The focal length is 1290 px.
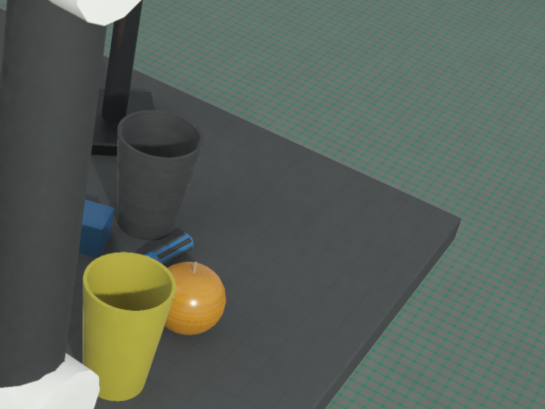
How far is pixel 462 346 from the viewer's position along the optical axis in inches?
98.92

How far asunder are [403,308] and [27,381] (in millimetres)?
1819

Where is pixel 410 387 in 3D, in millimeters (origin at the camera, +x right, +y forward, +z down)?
(253, 2390, 337)

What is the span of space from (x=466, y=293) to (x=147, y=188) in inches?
63.45

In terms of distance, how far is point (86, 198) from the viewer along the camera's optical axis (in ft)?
3.967

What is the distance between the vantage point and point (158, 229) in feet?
3.837

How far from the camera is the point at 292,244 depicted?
1213 millimetres

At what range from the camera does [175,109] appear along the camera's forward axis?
53.65 inches

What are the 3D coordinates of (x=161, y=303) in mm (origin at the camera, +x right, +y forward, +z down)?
(-86, 996, 76)

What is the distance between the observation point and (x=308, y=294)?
115.9 centimetres

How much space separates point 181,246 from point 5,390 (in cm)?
36.8

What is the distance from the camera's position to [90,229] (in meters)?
1.126

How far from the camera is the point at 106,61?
141.5 cm

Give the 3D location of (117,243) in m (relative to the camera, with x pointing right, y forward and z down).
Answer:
(-0.140, 1.165, 0.035)

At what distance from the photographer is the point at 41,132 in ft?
2.268
